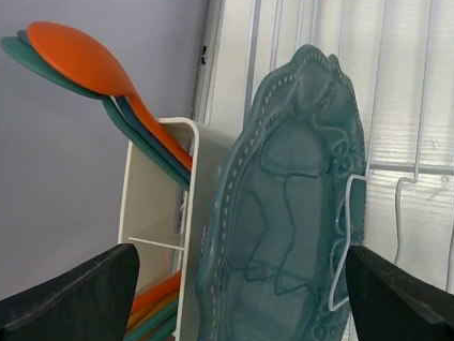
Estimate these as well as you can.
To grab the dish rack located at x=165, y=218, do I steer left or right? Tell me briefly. To center on the dish rack located at x=165, y=218, the arm must translate left.
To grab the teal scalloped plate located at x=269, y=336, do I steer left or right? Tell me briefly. To center on the teal scalloped plate located at x=269, y=336, the arm must translate right.
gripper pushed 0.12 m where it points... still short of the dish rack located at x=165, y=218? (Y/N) N.
